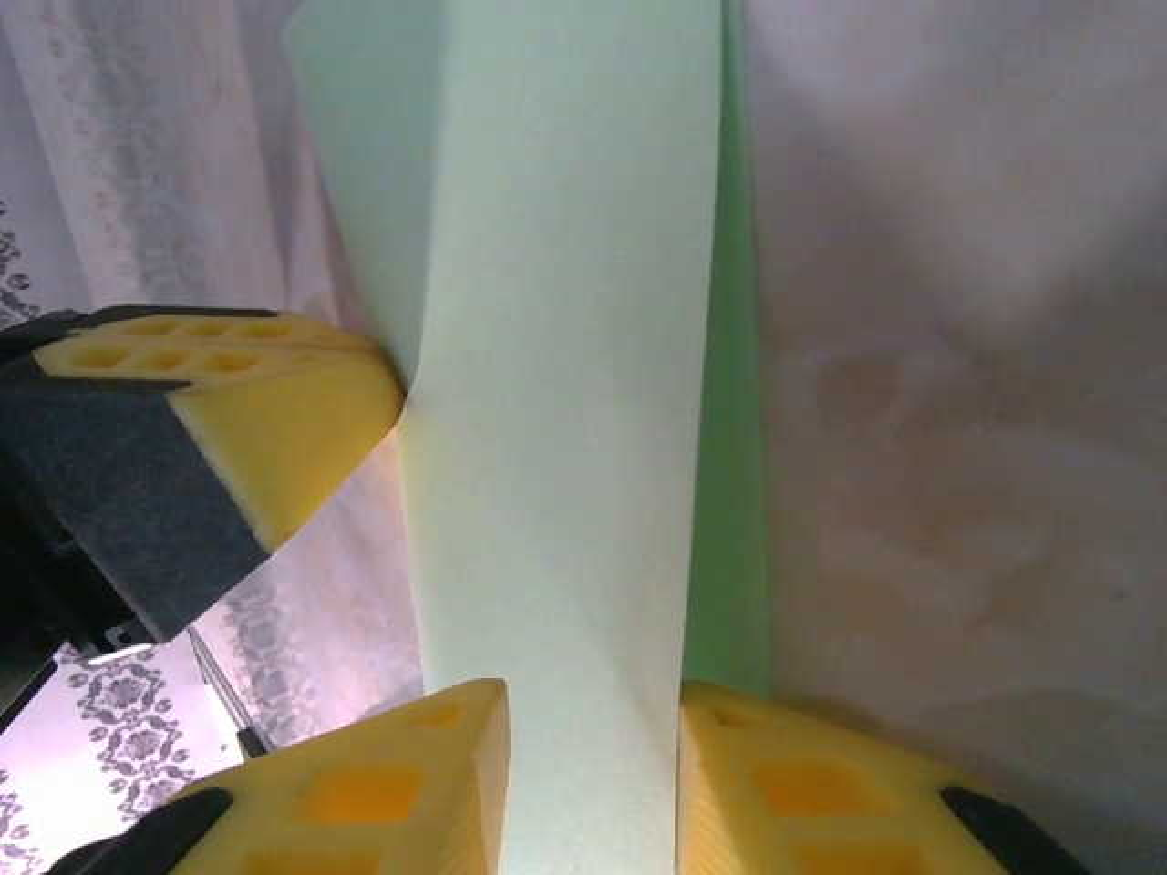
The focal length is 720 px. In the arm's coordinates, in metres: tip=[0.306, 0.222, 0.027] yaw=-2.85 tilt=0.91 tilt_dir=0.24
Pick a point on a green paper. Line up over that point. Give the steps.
Green paper: at (726, 627)
Going straight down, the gripper lands at: (672, 666)
Error right in the picture ~ 0.009 m
Error up in the picture ~ 0.011 m
Picture right, in the arm's axes = (cos(yaw), sin(yaw)) = (cos(-2.85), sin(-2.85)) = (-0.958, -0.287)
Picture up, in the arm's axes = (-sin(yaw), cos(yaw)) = (0.287, -0.958)
Move = error right * picture right + error up * picture up = 0.009 * (-0.958, -0.287) + 0.011 * (0.287, -0.958) = (-0.005, -0.013) m
New position = tip + move = (0.306, 0.222) + (-0.005, -0.013) = (0.301, 0.209) m
Distance to move = sqrt((-0.005)**2 + (-0.013)**2) = 0.014 m
Lined up before the move (within 0.02 m)? 0.014 < 0.02, so yes
